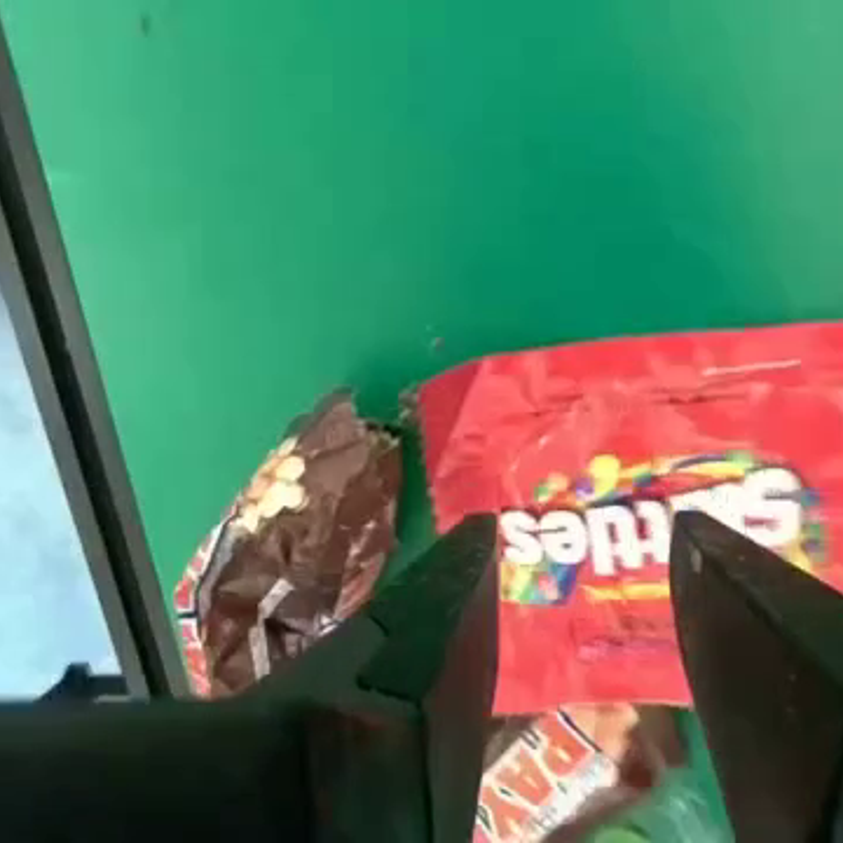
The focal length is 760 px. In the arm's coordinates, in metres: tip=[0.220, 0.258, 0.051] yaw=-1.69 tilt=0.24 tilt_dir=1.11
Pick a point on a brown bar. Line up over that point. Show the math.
Brown bar: at (275, 551)
Where the gripper would land: (613, 478)
Offset right in the image ≈ -0.059 m
Offset up in the image ≈ -0.013 m
Image right, in the arm's axes = (cos(yaw), sin(yaw)) = (cos(-1.69), sin(-1.69)) = (-0.119, -0.993)
Image up, in the arm's axes = (-sin(yaw), cos(yaw)) = (0.993, -0.119)
Move = offset right * image right + offset up * image up = -0.059 * (-0.119, -0.993) + (-0.013) * (0.993, -0.119) = (-0.006, 0.060) m
Goal = tip + move = (0.220, 0.258) + (-0.006, 0.060) = (0.214, 0.318) m
Length of the move = sqrt((-0.006)^2 + 0.060^2) = 0.060 m
Lined up before the move (within 0.02 m)? 0.060 >= 0.02, so no
